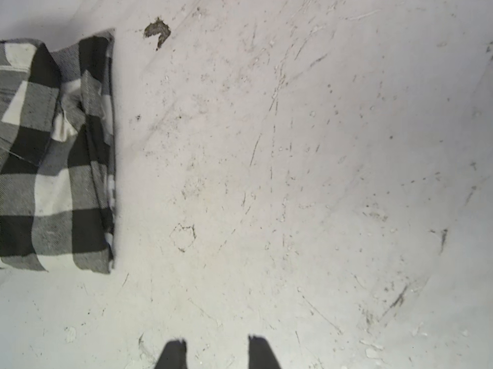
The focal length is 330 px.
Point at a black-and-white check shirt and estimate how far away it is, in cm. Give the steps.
Pixel: (12, 106)
Edges: (4, 267), (11, 41)
Size in the image = √((11 - 4)² + (267 - 41)²) = 226 px
Actual size ≈ 20.4 cm
Distance from the camera = focal length × actual size / size in the image = 330 × 20.4 / 226 = 29.8 cm
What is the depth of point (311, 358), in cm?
20.0
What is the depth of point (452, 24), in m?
0.177
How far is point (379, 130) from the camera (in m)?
0.191
